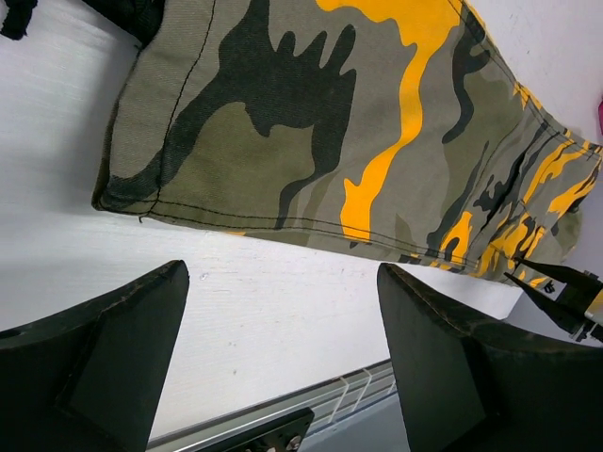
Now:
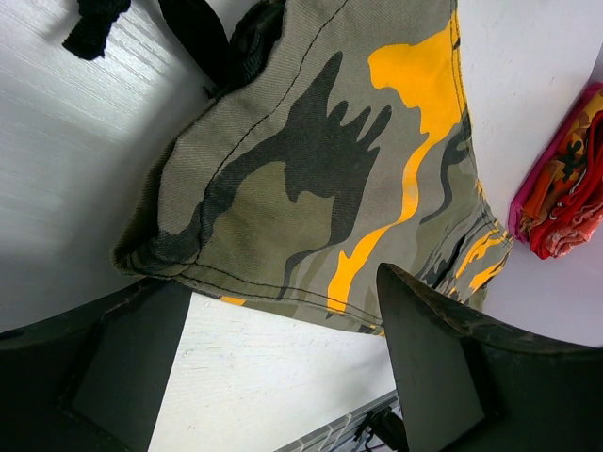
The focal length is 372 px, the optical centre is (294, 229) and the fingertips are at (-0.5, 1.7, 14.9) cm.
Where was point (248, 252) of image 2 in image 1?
[223, 188]
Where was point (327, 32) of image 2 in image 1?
out of view
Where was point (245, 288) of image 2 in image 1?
[231, 221]
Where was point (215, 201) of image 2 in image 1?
[176, 147]
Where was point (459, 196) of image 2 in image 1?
[485, 106]
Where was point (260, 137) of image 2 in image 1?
[201, 83]
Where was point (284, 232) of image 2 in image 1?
[260, 165]
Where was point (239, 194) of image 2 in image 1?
[201, 138]
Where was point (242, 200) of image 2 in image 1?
[204, 142]
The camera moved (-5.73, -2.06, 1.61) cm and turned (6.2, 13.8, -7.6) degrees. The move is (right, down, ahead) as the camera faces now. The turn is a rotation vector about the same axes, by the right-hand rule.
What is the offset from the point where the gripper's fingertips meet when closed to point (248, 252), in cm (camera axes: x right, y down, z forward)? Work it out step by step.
Match in image 1: (223, 188)
Lens distortion: small
Without the rotation = (223, 188) rotated by (-6.2, -13.8, 7.6) degrees = (129, 211)
Shift in x = 129 - 248 = -119 px
Pixels from centre = 129 - 294 = -165 px
Depth = (focal length × move right - pixels from centre × move ahead) / shift = (372 × (-5.73) - (-165) × 1.61) / (-119) = (-2131.56 - (-265.65)) / (-119) = -1865.91 / (-119) = 15.7 cm
Right of the camera = (x - centre x) × depth / focal length = (248 - 294) × 15.7 / 372 = -1.9 cm
Down from the camera = (y - centre y) × depth / focal length = (252 - 229) × 15.7 / 372 = 1.0 cm
Offset = (right, down, depth) - fingertips = (-1.9, 1.0, 15.7) - (-0.5, 1.7, 14.9) = (-1.4, -0.7, 0.8) cm
Would closing now pinch that exact spot? maybe
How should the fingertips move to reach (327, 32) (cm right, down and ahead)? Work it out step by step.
Match in image 1: out of view, so can't triangulate
Depth ≈ 13.0 cm
Right of the camera = (x - centre x) × depth / focal length = (327 - 294) × 13.0 / 372 = 1.2 cm
Down from the camera = (y - centre y) × depth / focal length = (32 - 229) × 13.0 / 372 = -6.9 cm
Offset = (right, down, depth) - fingertips = (1.2, -6.9, 13.0) - (-0.5, 1.7, 14.9) = (1.7, -8.6, -1.9) cm
Would closing now pinch that exact spot? no
